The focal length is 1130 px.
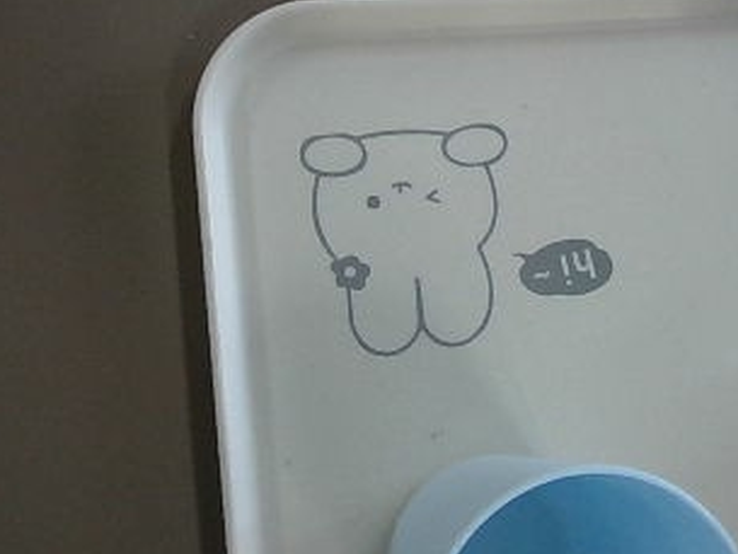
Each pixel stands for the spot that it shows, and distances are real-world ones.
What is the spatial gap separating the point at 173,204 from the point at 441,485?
0.106 meters

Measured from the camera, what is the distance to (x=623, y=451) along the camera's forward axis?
0.330 metres

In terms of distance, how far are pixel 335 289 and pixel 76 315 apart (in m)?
0.069

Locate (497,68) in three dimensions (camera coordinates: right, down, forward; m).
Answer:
(0.037, -0.061, 0.324)

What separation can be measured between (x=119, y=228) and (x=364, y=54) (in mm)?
83

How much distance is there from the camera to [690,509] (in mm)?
269

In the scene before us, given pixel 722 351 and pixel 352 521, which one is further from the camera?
pixel 722 351

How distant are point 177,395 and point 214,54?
92 millimetres

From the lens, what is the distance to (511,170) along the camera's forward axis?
32.5 cm

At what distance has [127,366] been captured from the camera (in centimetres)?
30.7

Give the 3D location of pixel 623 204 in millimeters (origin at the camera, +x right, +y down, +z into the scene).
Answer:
(75, -21, 331)

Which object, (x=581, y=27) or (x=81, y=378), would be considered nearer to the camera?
(x=81, y=378)

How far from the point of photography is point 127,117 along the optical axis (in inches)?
12.08

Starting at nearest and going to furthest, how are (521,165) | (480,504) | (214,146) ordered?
1. (480,504)
2. (214,146)
3. (521,165)

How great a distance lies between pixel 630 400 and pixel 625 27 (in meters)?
0.111

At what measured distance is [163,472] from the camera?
0.308 m

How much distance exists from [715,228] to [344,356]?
0.119 meters

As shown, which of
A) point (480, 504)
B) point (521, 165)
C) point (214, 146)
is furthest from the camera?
point (521, 165)

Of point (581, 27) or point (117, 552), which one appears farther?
point (581, 27)

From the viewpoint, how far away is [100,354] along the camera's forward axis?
1.002ft

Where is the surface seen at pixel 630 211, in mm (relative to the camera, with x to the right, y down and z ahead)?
(78, -19, 331)

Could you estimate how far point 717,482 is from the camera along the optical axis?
0.335 m

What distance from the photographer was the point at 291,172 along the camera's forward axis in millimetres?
313
